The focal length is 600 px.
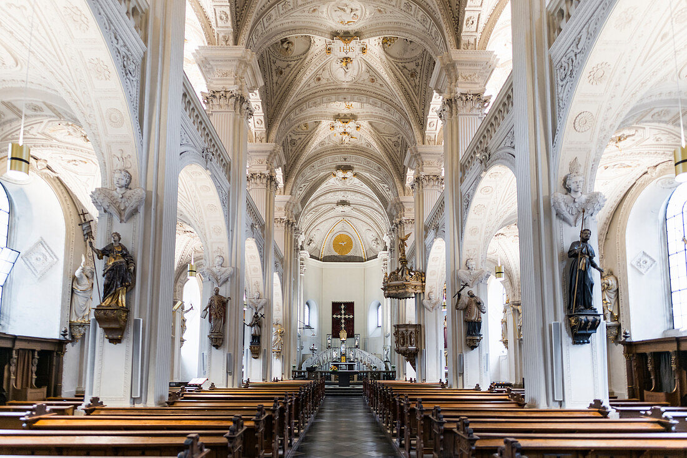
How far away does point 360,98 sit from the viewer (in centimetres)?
2358

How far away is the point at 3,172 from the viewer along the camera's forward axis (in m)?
14.1

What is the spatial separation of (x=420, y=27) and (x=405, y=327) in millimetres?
10454

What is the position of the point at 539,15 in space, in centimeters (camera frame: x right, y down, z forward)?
(299, -326, 916)

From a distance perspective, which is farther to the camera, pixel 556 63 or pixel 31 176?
pixel 31 176

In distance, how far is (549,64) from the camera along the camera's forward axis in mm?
8844

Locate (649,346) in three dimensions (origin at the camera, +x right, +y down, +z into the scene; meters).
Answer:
(7.18, 2.76, 14.09)

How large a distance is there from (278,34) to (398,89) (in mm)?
5636

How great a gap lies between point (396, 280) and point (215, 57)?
31.5 ft

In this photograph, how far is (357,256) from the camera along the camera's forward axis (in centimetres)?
4569

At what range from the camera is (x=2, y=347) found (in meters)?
12.4

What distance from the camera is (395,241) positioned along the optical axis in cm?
3177

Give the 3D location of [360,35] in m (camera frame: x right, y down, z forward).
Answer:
(0.53, -6.22, 19.33)

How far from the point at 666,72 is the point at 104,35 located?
785cm

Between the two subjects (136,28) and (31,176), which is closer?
(136,28)

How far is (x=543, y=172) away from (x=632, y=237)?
9.09 metres

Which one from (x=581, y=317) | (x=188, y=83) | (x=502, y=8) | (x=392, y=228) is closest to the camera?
(x=581, y=317)

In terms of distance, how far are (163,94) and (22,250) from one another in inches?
329

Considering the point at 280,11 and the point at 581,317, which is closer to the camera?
the point at 581,317

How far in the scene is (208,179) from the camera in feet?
42.1

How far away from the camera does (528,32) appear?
9391 mm

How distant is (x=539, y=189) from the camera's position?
867 cm

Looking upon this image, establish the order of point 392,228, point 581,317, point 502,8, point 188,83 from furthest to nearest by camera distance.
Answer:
point 392,228 → point 502,8 → point 188,83 → point 581,317
